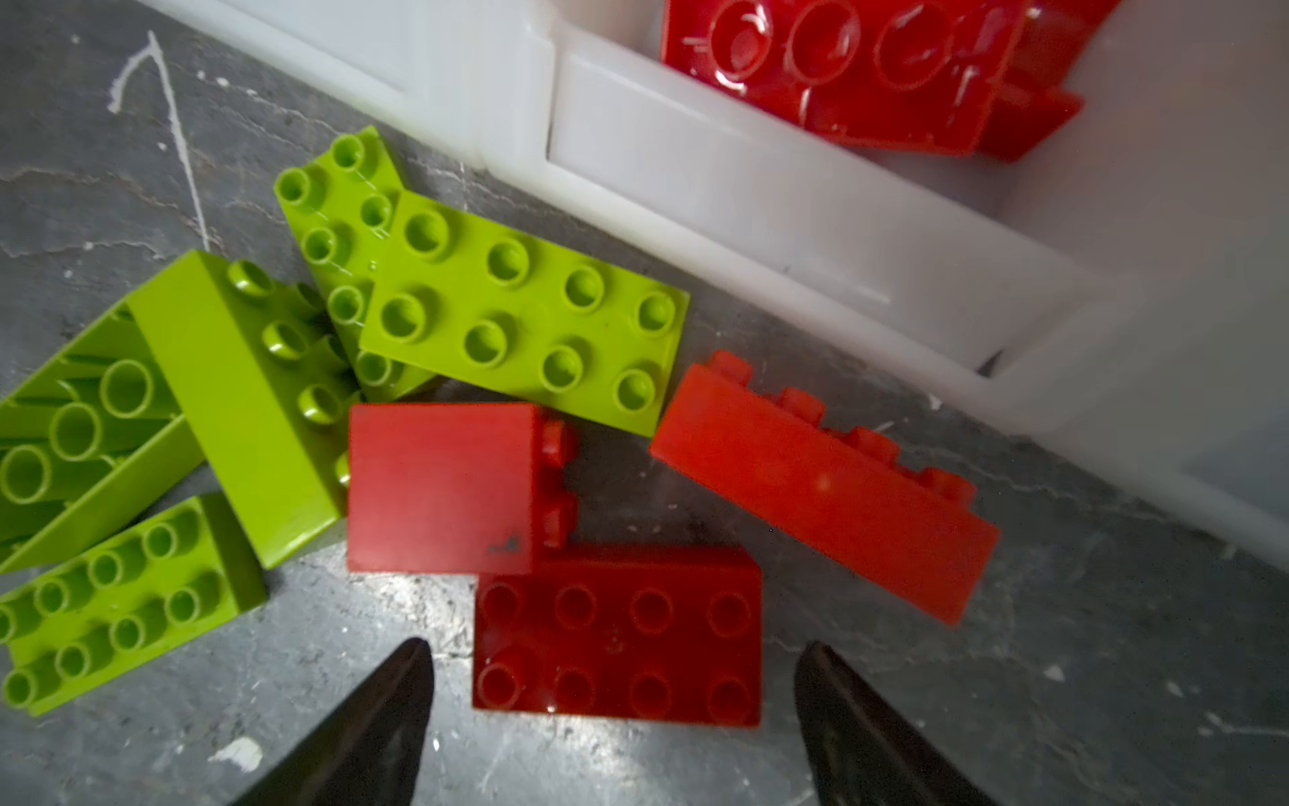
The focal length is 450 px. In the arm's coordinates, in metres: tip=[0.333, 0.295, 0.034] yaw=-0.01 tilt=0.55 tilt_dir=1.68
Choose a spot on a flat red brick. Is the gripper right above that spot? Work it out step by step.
Flat red brick: at (619, 612)
Spot straight below the gripper: (615, 657)
Error right in the picture ≈ 0.001 m
Error up in the picture ≈ 0.008 m
Picture right, in the arm's axes = (cos(yaw), sin(yaw)) = (cos(-0.01), sin(-0.01)) = (1.000, -0.010)
Picture up, in the arm's axes = (-sin(yaw), cos(yaw)) = (0.010, 1.000)
Move = error right × picture right + error up × picture up = 0.001 × (1.000, -0.010) + 0.008 × (0.010, 1.000) = (0.001, 0.008) m
Target = tip + move = (0.333, 0.295) + (0.001, 0.008) = (0.334, 0.303) m
Length of the move = √(0.001² + 0.008²) = 0.008 m
Lined up (within 0.02 m)? 0.008 < 0.02, so yes
